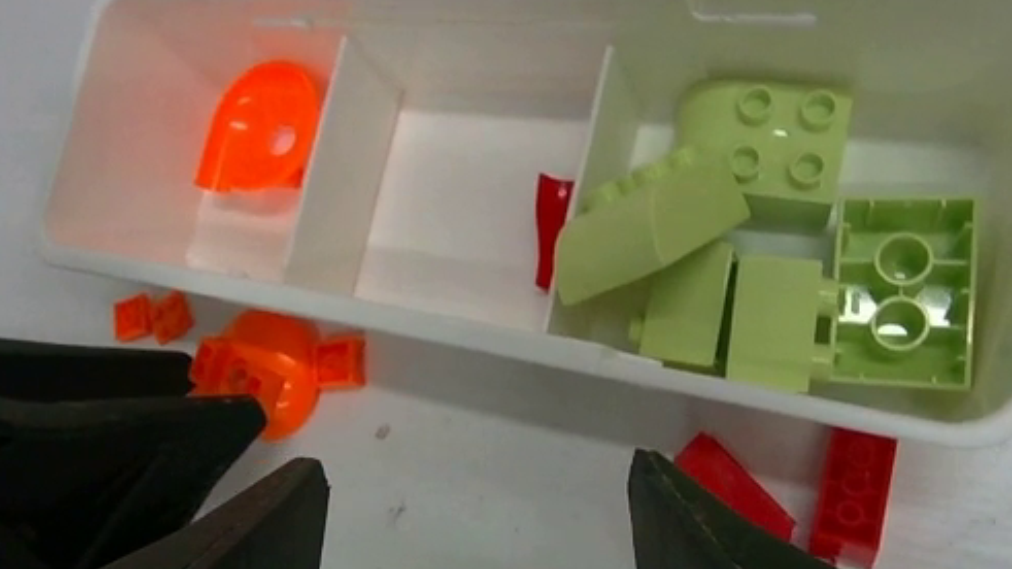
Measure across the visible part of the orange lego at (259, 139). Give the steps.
Actual size: about 4.6 cm
Edge pixels: (243, 190), (285, 63)
Size in pixels = sqrt((285 - 243)^2 + (190 - 63)^2) = 134 px
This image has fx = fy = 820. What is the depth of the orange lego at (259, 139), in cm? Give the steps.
Depth = focal length * actual size / size in pixels = 820 * 4.6 / 134 = 28.1 cm
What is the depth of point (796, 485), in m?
0.221
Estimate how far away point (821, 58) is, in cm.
20.2
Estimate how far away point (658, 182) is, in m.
0.189
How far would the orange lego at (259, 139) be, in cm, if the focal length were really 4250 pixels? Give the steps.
Depth = focal length * actual size / size in pixels = 4250 * 4.6 / 134 = 145.9 cm
